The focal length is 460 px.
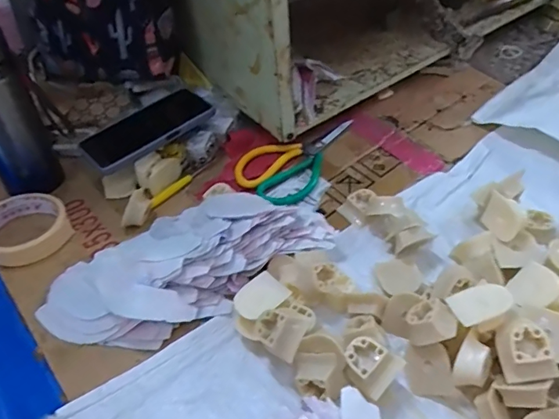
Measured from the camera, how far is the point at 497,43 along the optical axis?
0.811 m

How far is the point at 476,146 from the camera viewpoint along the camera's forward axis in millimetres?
623

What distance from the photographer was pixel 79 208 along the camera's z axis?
0.587 metres

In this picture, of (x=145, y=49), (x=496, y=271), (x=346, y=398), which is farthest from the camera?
(x=145, y=49)

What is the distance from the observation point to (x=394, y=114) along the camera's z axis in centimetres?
68.2

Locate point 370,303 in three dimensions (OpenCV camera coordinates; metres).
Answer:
(0.087, 0.090, 0.438)

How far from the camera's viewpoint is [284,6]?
47.8cm

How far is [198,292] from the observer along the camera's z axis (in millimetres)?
472

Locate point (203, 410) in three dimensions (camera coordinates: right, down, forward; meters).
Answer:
(-0.067, 0.178, 0.415)

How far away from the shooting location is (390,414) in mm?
397

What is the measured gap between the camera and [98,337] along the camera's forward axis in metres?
0.459

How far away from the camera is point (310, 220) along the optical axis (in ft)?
1.595

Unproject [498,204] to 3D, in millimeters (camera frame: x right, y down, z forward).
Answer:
(230, -5, 470)

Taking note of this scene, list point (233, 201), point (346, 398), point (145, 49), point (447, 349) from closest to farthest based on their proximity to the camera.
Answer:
1. point (346, 398)
2. point (447, 349)
3. point (233, 201)
4. point (145, 49)

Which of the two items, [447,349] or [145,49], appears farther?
[145,49]

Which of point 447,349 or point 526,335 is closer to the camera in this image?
point 526,335

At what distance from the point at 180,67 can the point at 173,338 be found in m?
0.426

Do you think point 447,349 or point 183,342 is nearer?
point 447,349

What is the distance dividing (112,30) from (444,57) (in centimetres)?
48.6

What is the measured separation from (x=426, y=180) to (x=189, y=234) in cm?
30.4

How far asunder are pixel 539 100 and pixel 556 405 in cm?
50.3

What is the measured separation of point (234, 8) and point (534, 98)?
1.570 ft

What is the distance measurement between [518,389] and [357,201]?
26.6 cm
